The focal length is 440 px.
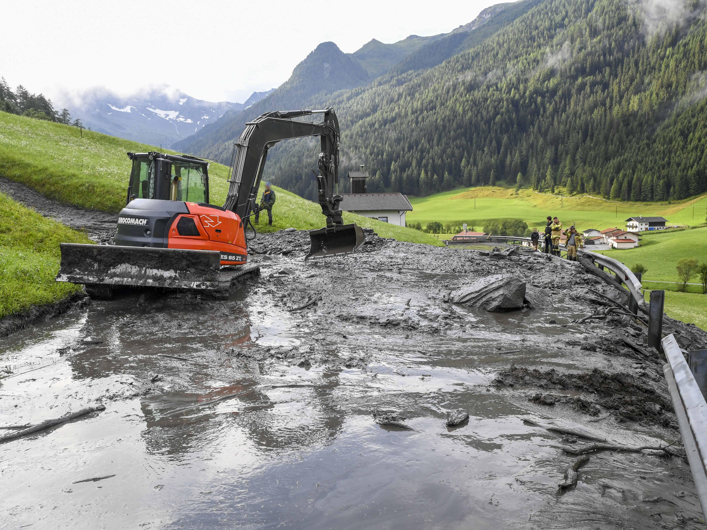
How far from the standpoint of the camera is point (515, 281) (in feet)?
35.7

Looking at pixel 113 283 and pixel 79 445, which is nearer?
pixel 79 445

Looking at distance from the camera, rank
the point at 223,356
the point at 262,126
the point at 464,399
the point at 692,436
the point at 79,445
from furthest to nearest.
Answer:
the point at 262,126, the point at 223,356, the point at 464,399, the point at 79,445, the point at 692,436

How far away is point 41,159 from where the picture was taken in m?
27.3

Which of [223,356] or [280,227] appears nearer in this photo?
[223,356]

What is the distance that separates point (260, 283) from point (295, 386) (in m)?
7.29

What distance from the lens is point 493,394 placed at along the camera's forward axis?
584 centimetres

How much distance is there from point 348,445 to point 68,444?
2.82m

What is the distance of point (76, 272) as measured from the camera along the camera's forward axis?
9.41 metres

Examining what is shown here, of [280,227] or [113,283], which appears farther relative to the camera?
[280,227]

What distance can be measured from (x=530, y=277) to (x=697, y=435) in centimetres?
1245

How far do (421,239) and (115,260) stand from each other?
27054mm

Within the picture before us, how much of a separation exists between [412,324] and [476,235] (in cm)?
4741

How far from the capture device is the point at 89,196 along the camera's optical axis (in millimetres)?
25109

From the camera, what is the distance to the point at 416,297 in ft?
38.2

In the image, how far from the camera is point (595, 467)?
13.7ft

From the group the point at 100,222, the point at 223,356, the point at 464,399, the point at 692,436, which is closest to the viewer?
the point at 692,436

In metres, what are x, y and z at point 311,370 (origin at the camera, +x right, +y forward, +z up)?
(-0.62, 6.54, -1.57)

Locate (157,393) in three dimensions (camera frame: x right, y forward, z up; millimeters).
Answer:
(-2498, 5609, -1640)

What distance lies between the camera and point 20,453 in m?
4.28

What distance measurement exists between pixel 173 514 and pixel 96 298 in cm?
826

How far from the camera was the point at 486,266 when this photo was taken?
660 inches

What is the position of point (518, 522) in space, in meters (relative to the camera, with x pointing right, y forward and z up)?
(1.27, 3.40, -1.99)
